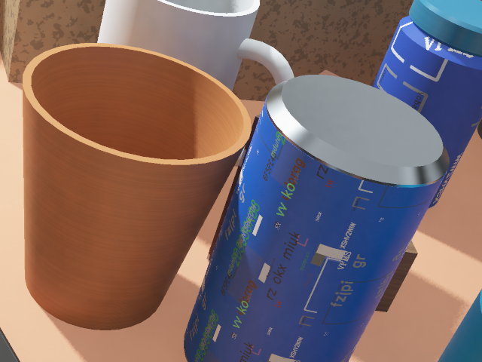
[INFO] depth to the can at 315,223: 24.9 centimeters.
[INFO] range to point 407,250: 36.0 centimeters.
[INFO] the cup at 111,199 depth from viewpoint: 26.8 centimeters.
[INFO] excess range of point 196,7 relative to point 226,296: 14.0 centimeters.
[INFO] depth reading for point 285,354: 27.8 centimeters.
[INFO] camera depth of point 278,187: 25.2 centimeters.
